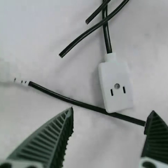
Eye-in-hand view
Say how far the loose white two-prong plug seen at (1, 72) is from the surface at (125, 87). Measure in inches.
4.6
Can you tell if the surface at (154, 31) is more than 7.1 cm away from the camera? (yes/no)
yes
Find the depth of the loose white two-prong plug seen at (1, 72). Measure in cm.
14.8
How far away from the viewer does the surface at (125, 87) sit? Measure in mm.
149
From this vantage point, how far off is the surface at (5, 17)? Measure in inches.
5.4
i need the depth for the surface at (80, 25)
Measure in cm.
13.8
